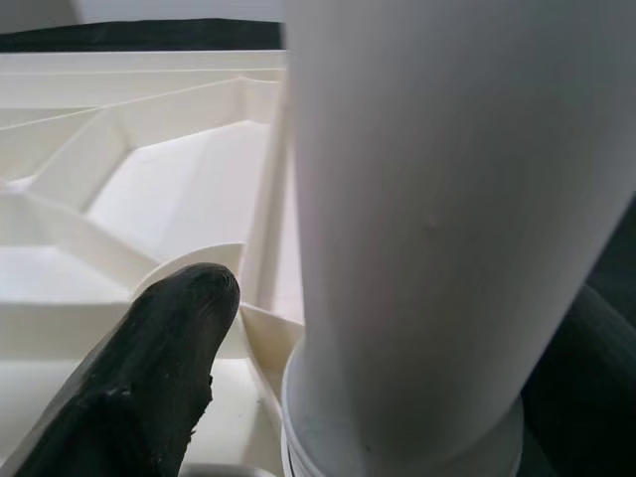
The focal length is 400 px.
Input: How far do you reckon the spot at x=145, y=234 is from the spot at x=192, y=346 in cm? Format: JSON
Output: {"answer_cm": 16.6}
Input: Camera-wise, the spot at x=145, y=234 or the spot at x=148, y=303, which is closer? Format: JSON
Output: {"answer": "spot at x=148, y=303"}
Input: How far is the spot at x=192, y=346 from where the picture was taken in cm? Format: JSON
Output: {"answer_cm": 7.1}
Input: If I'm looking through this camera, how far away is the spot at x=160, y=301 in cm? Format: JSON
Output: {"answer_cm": 7.2}
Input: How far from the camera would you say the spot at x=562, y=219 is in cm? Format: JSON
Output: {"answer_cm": 4.7}
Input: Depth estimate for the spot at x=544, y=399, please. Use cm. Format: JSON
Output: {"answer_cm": 6.3}
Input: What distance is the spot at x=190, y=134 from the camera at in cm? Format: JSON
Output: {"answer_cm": 30.3}
